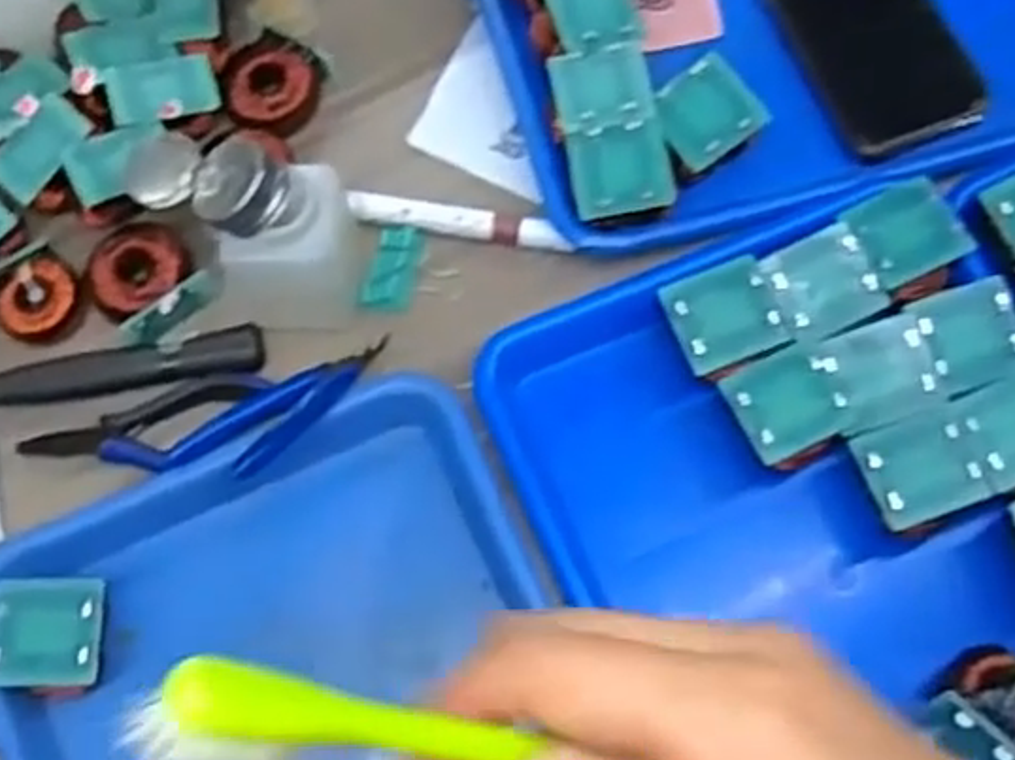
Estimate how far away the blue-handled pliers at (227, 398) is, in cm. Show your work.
Edges: (17, 445), (375, 361)
Actual size across the line of sight ~ 17.5 cm
Apparent size = sqrt((375 - 17)**2 + (445 - 361)**2) = 368 px
Focal length ~ 1230 px
Depth = focal length * actual size / apparent size = 1230 * 17.5 / 368 = 58.5 cm
